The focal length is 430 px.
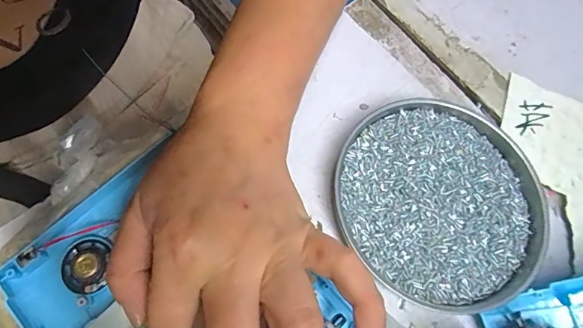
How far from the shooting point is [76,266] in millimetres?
232

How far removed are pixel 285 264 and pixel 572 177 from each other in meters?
0.25

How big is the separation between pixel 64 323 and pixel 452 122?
0.919ft

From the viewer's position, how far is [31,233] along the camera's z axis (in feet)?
0.79

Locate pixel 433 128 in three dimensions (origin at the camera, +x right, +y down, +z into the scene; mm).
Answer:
(100, -27, 319)

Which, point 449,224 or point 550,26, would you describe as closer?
point 449,224

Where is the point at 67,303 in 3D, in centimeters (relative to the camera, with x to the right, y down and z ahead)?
(-12.4, 7.6, 23.7)

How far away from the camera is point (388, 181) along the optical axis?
0.31 metres

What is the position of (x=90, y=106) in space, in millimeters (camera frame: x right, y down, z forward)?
(-170, -49, 346)

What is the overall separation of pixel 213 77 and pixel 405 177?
156mm

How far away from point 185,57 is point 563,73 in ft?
1.10

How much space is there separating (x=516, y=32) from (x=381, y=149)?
0.557 ft

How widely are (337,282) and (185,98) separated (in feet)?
0.90

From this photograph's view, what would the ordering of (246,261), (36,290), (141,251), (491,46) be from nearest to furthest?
1. (246,261)
2. (141,251)
3. (36,290)
4. (491,46)

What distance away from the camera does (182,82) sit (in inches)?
16.37

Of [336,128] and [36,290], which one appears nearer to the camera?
[36,290]

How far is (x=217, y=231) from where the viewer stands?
18.9 cm

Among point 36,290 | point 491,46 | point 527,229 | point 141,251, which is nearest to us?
point 141,251

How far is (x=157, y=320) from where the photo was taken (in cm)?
19.4

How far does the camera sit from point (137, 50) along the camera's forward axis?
1.240 ft

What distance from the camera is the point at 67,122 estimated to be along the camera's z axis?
33.5 cm

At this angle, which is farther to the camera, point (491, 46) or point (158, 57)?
point (158, 57)

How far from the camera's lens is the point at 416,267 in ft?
0.96
